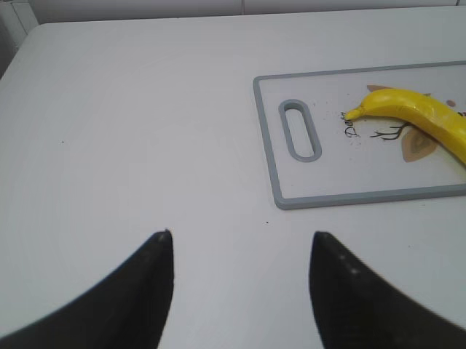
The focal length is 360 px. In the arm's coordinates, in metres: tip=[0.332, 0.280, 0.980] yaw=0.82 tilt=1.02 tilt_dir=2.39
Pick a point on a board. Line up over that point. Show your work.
Board: at (271, 145)
Going straight down, the gripper lands: below the picture
Error right in the picture ≈ 0.042 m
Error up in the picture ≈ 0.241 m
Picture right, in the arm's axes = (cos(yaw), sin(yaw)) = (cos(0.82), sin(0.82)) = (0.682, 0.731)
Picture up, in the arm's axes = (-sin(yaw), cos(yaw)) = (-0.731, 0.682)
Move = error right · picture right + error up · picture up = 0.042 · (0.682, 0.731) + 0.241 · (-0.731, 0.682) = (-0.148, 0.195) m
Target = tip + move = (0.332, 0.280) + (-0.148, 0.195) = (0.184, 0.475) m
Distance to move = √((-0.148)² + 0.195²) = 0.245 m
Lined up before moving (within 0.02 m)? 0.245 ≥ 0.02, so no
